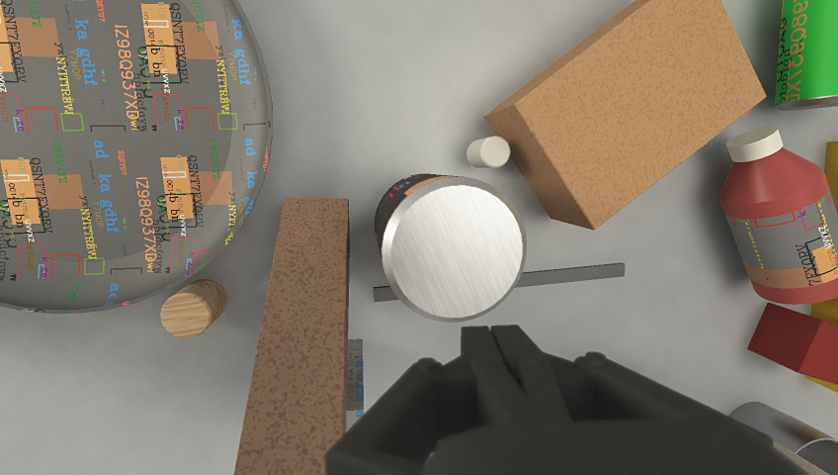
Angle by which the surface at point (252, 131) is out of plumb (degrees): 67
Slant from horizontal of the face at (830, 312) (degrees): 90
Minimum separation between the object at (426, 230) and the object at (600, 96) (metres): 0.045
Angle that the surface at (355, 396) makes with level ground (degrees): 90
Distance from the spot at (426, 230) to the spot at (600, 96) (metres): 0.143
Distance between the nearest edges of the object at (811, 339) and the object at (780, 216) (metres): 0.028
